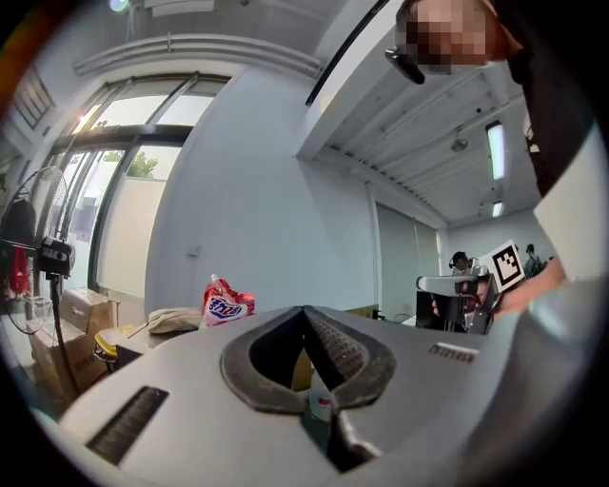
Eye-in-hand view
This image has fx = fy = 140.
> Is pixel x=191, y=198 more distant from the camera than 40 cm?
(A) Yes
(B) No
(A)
